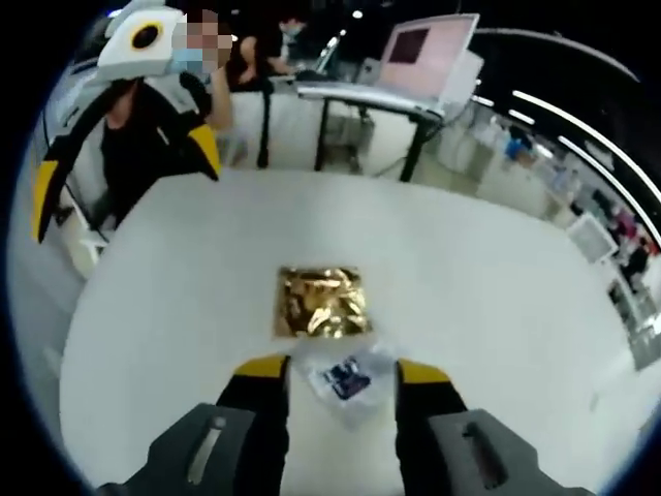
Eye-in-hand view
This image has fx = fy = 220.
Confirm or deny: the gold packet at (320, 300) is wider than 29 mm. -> yep
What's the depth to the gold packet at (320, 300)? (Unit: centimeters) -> roughly 15 cm
